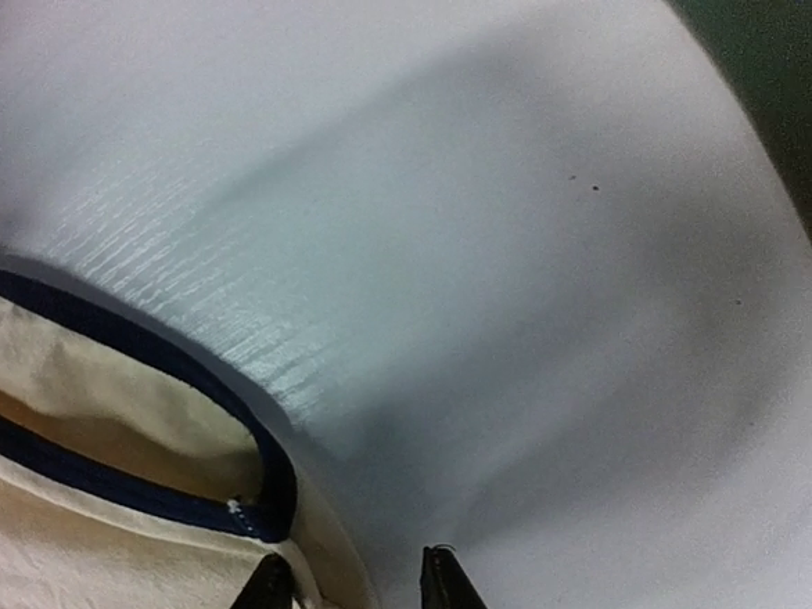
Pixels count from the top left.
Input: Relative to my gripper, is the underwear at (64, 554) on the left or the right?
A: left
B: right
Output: A
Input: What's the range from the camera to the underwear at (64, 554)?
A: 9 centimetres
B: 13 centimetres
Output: A
